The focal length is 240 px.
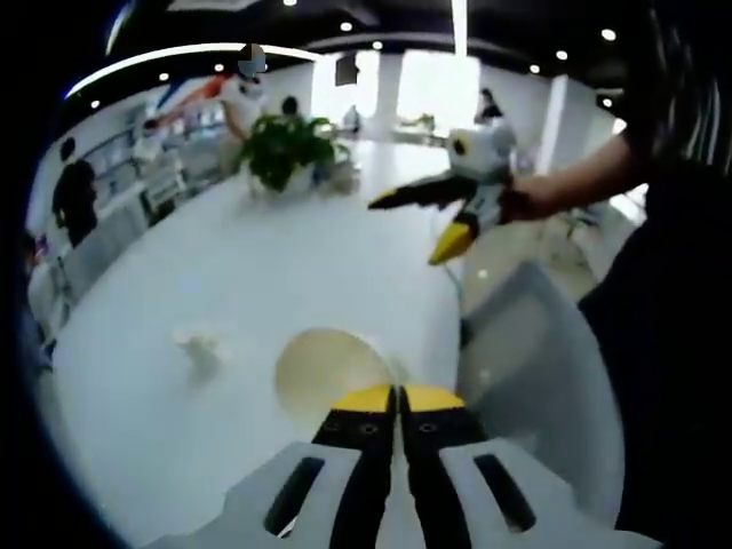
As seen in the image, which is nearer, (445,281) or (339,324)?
(339,324)

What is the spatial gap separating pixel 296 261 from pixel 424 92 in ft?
16.45

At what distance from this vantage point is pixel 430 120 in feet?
11.29

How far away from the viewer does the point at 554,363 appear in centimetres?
23.2

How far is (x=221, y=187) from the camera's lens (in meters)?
0.91

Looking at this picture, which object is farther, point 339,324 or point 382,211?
point 382,211

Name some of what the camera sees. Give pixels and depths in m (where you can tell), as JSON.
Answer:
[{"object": "potted green plant", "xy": [286, 149], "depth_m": 0.589}, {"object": "paper cup", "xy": [326, 367]}]

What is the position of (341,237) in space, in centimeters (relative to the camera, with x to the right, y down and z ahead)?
(-12.0, -10.6, 57.0)

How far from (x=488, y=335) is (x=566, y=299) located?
139 millimetres

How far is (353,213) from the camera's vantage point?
0.68 m

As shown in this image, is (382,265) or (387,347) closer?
(387,347)

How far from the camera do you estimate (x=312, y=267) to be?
0.48 meters

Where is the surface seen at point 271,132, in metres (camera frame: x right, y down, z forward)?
(-0.364, -0.453, 0.571)

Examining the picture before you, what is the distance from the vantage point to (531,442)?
20.0 centimetres

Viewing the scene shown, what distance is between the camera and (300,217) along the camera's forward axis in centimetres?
64.4

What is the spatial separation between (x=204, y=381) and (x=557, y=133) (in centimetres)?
512.3

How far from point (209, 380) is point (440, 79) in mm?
5360

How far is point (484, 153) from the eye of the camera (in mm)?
226
